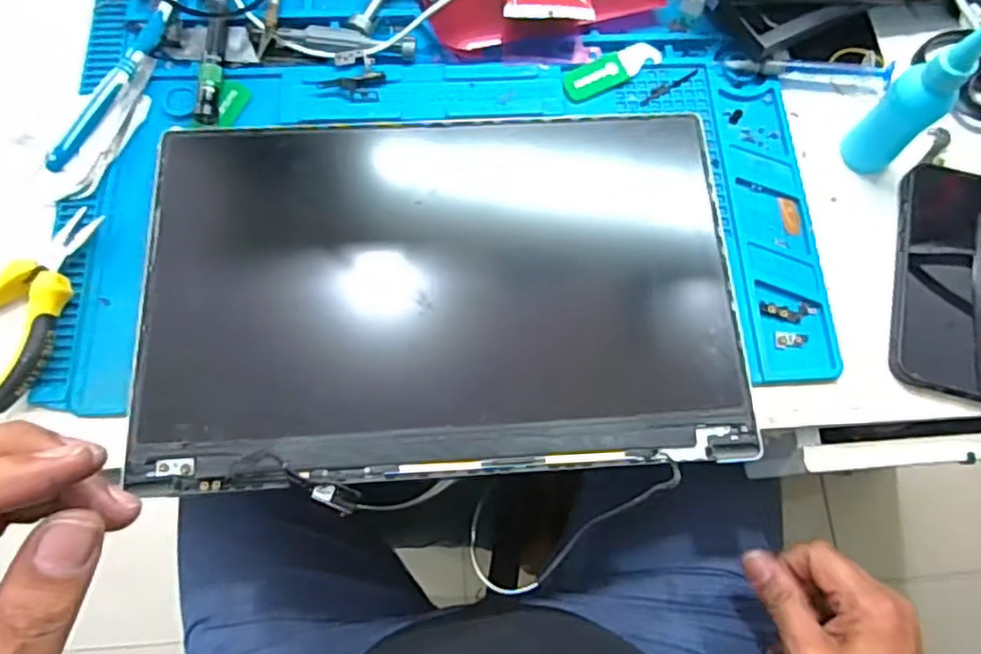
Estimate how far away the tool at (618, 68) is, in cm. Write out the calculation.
Edges: (564, 93), (659, 50)
Real span across the line of sight ≈ 7.3 cm
Span in the image = √((659 − 564)² + (93 − 50)²) = 104 px
Focal length ≈ 650 px
Distance from the camera = focal length × real span / span in the image = 650 × 7.3 / 104 = 45.6 cm
